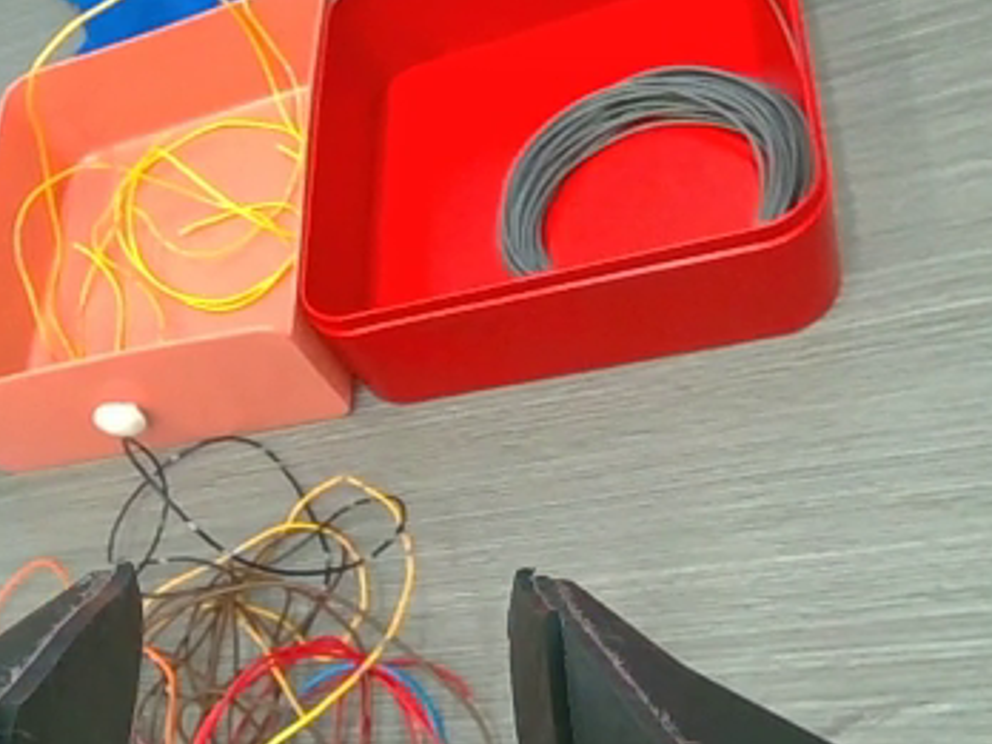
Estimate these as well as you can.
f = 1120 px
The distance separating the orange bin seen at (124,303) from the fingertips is 16.5in.
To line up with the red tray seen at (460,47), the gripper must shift right.
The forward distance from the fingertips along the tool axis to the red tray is 15.6in.
